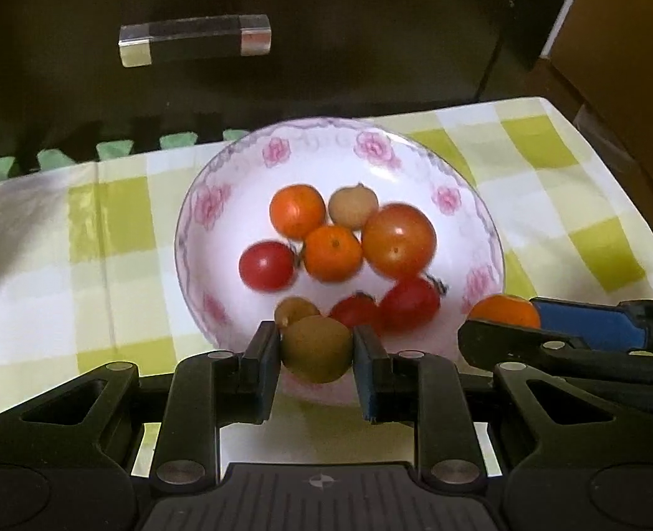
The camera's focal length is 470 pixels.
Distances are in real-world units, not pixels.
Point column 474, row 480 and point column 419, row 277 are 19.2 cm apart.
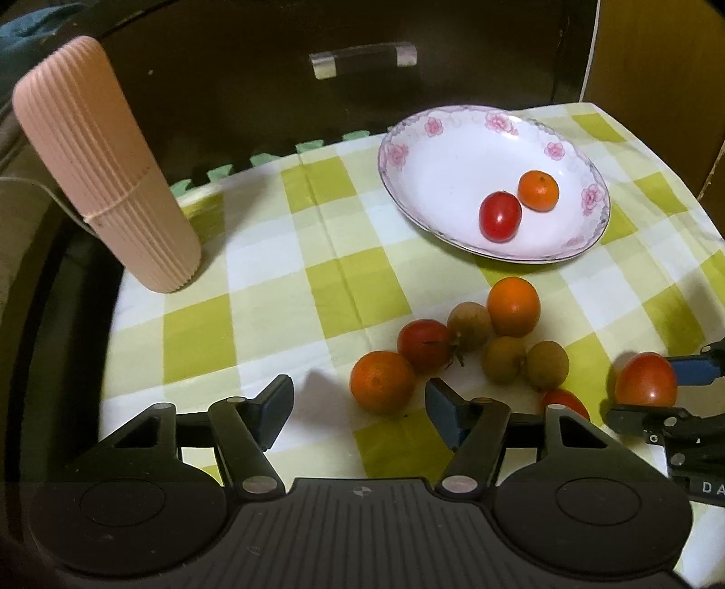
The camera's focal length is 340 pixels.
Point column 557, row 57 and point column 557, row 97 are 5.4 cm apart.
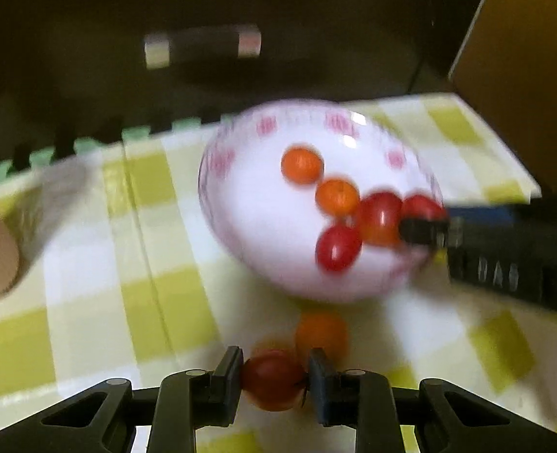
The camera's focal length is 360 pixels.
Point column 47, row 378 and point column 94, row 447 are 16.6 cm apart.
